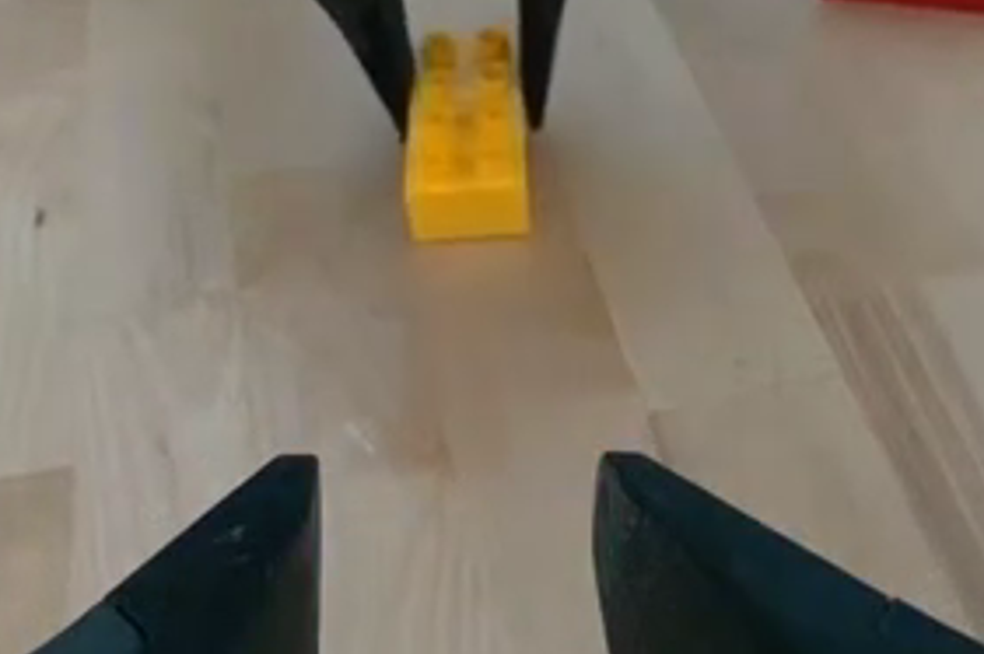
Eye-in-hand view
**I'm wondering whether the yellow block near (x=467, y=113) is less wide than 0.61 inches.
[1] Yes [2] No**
2

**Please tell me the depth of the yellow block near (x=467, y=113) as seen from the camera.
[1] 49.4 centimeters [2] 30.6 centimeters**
2

